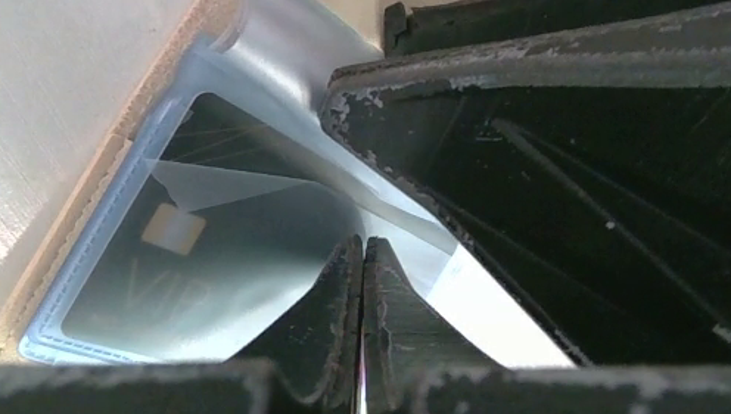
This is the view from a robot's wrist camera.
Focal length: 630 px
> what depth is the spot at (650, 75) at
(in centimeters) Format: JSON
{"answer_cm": 7.9}
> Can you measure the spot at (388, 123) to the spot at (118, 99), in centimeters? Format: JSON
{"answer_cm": 5.2}
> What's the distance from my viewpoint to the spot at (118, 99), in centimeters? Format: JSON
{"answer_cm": 11.9}
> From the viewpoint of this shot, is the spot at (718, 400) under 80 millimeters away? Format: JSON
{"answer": true}
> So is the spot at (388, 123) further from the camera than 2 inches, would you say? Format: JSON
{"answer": true}
